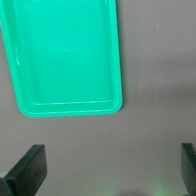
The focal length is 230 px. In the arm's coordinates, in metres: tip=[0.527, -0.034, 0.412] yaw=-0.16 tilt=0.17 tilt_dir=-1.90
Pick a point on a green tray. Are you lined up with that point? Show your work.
Green tray: pixel (62, 45)
Going straight down, the gripper lands at: (129, 53)
Offset right in the image ≈ -0.164 m
Offset up in the image ≈ 0.024 m
Image right, in the arm's axes = (cos(yaw), sin(yaw)) = (cos(-0.16), sin(-0.16)) = (0.987, -0.159)
Image up, in the arm's axes = (-sin(yaw), cos(yaw)) = (0.159, 0.987)
Move = offset right × image right + offset up × image up = -0.164 × (0.987, -0.159) + 0.024 × (0.159, 0.987) = (-0.158, 0.050) m
Target = tip + move = (0.527, -0.034) + (-0.158, 0.050) = (0.369, 0.016) m
Length of the move = √((-0.158)² + 0.050²) = 0.166 m
Lined up (within 0.02 m)? 0.166 ≥ 0.02, so no
